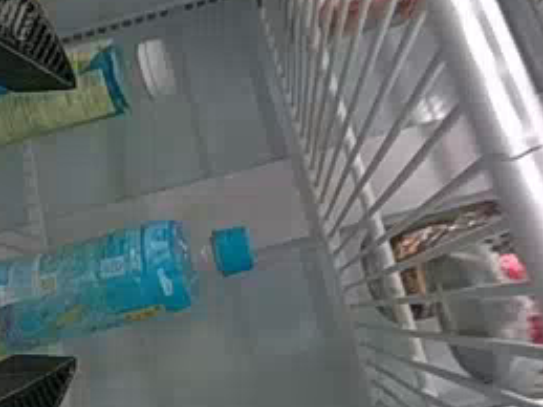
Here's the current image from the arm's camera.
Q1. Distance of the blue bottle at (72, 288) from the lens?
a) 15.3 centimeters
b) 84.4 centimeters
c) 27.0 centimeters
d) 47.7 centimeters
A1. c

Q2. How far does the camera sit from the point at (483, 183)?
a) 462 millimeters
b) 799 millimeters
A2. a

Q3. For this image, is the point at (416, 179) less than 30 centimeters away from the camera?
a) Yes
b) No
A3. b

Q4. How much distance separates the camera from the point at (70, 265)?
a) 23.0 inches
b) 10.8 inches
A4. b

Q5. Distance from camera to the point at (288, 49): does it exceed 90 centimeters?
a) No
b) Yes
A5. a

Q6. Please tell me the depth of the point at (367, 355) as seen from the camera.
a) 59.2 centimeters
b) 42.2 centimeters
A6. b

